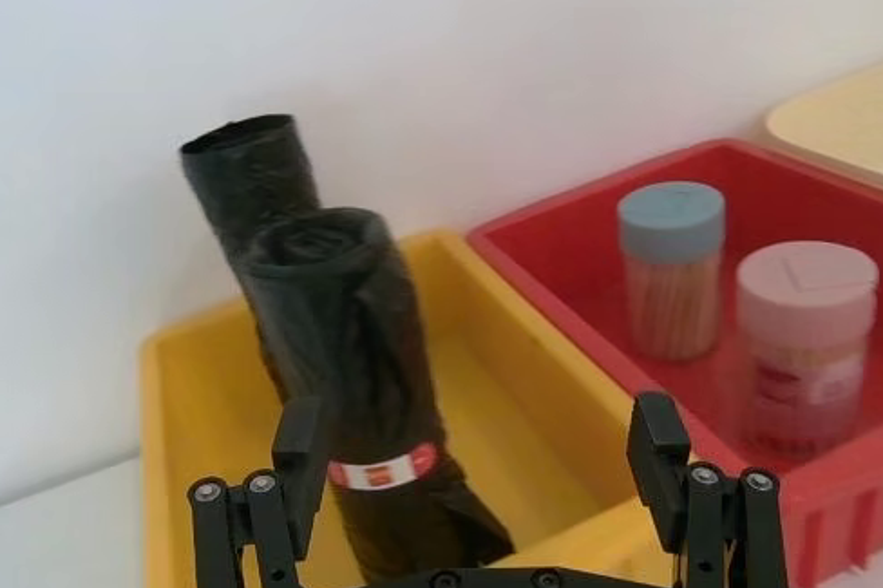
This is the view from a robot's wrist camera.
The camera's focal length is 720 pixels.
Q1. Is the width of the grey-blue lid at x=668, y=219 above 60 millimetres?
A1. no

